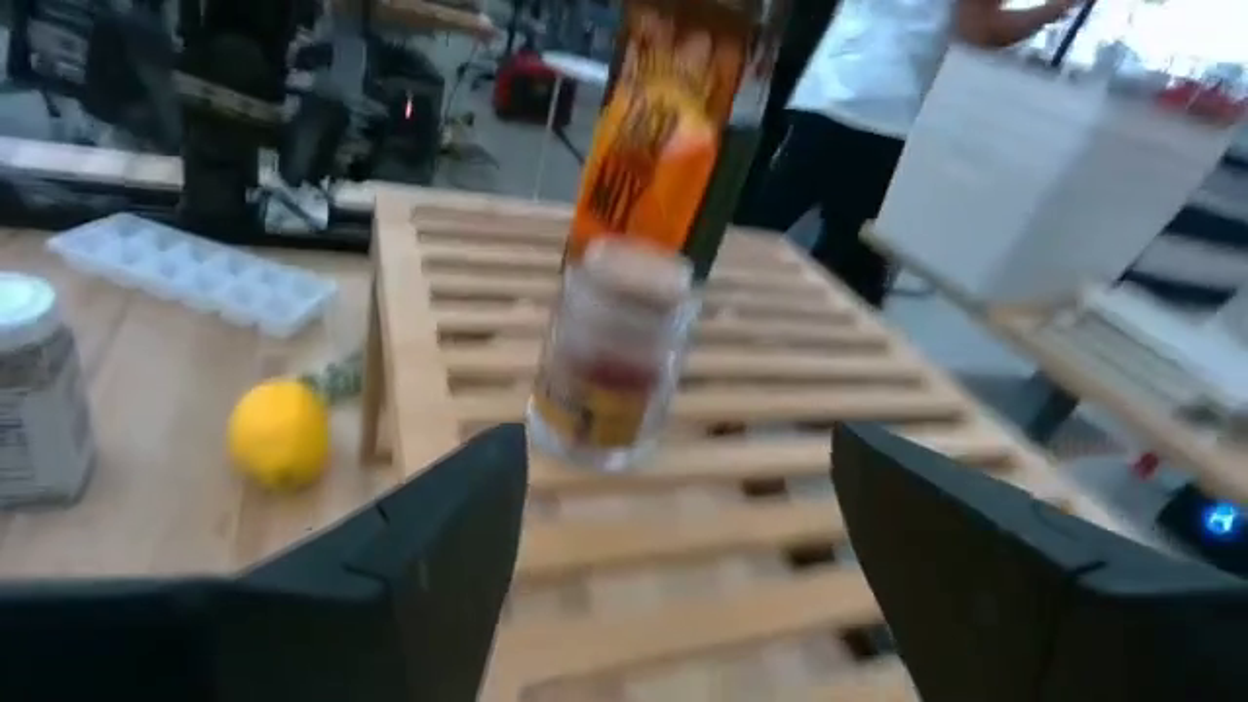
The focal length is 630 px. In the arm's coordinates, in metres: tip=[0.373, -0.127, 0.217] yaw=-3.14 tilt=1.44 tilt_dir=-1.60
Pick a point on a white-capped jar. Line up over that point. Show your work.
White-capped jar: at (45, 416)
Going straight down, the gripper lands at: (603, 658)
Offset right in the picture ~ -0.237 m
Offset up in the picture ~ 0.144 m
Picture right, in the arm's axes = (cos(yaw), sin(yaw)) = (cos(-3.14), sin(-3.14)) = (-1.000, -0.002)
Picture up, in the arm's axes = (-sin(yaw), cos(yaw)) = (0.002, -1.000)
Move = offset right * picture right + offset up * picture up = -0.237 * (-1.000, -0.002) + 0.144 * (0.002, -1.000) = (0.237, -0.144) m
Target = tip + move = (0.373, -0.127) + (0.237, -0.144) = (0.610, -0.271) m
Length of the move = sqrt(0.237**2 + (-0.144)**2) = 0.277 m
Lined up to begin with (within 0.02 m)? 0.277 >= 0.02, so no
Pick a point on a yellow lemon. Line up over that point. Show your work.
Yellow lemon: at (279, 420)
Going straight down, the gripper lands at: (603, 658)
Offset right in the picture ~ -0.156 m
Offset up in the picture ~ 0.189 m
Picture right, in the arm's axes = (cos(yaw), sin(yaw)) = (cos(-3.14), sin(-3.14)) = (-1.000, -0.002)
Picture up, in the arm's axes = (-sin(yaw), cos(yaw)) = (0.002, -1.000)
Move = offset right * picture right + offset up * picture up = -0.156 * (-1.000, -0.002) + 0.189 * (0.002, -1.000) = (0.156, -0.189) m
Target = tip + move = (0.373, -0.127) + (0.156, -0.189) = (0.529, -0.316) m
Length of the move = sqrt(0.156**2 + (-0.189)**2) = 0.245 m
Lined up to begin with (within 0.02 m)? 0.245 >= 0.02, so no
